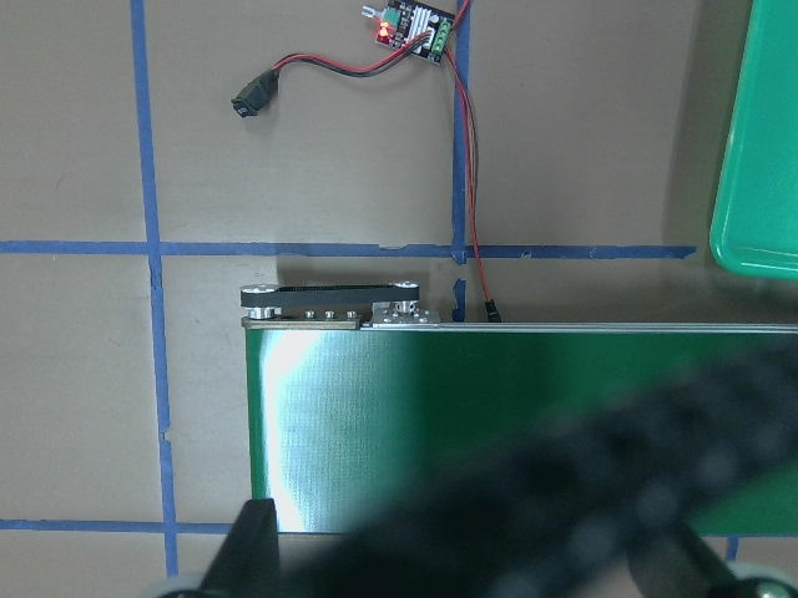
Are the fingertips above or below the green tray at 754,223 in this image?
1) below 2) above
1
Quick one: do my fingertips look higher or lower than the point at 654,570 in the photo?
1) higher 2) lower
1
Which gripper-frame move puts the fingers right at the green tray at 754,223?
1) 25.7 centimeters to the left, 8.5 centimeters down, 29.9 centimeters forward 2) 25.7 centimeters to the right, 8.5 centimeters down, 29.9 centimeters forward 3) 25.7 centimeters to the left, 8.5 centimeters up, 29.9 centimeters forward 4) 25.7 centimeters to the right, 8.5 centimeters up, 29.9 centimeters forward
4
